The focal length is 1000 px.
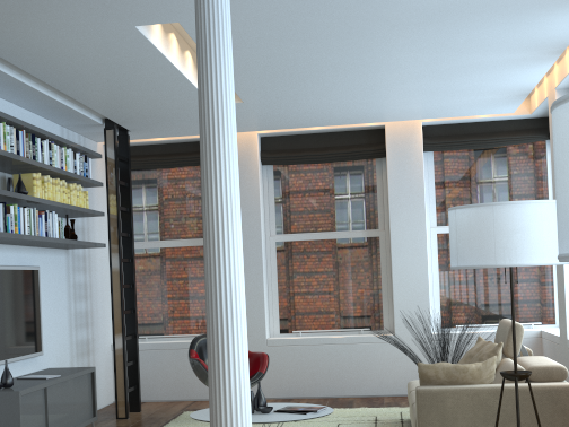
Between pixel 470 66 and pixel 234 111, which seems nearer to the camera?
pixel 234 111

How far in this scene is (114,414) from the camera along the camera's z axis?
34.0 ft

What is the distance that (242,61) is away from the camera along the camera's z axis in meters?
7.62

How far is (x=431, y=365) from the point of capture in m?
6.72

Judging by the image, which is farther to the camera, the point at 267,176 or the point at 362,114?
the point at 267,176

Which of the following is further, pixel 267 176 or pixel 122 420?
pixel 267 176

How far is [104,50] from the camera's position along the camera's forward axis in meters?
6.99

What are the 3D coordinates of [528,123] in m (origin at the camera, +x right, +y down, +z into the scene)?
(2.68, -0.98, 11.38)

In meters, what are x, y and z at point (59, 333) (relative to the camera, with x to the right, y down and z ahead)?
(-2.20, 1.17, 9.59)

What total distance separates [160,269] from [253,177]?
1.58 metres

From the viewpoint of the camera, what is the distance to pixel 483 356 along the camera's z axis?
745 cm

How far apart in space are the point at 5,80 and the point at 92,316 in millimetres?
3658

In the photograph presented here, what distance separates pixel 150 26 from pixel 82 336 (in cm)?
450

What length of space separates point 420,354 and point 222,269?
7.22 m

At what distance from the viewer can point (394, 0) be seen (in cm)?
621

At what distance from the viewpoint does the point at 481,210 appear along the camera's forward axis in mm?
5839

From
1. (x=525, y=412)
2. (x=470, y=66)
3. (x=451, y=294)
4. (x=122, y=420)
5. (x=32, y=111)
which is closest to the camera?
(x=525, y=412)

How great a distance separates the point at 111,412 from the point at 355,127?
413cm

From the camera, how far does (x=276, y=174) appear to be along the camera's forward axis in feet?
38.5

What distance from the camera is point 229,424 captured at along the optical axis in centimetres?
416

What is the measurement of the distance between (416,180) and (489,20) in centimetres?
444

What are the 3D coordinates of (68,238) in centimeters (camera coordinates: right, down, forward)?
(-196, 23, 897)

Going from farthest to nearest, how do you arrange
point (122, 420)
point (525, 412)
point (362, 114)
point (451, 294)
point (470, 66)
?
1. point (451, 294)
2. point (362, 114)
3. point (122, 420)
4. point (470, 66)
5. point (525, 412)
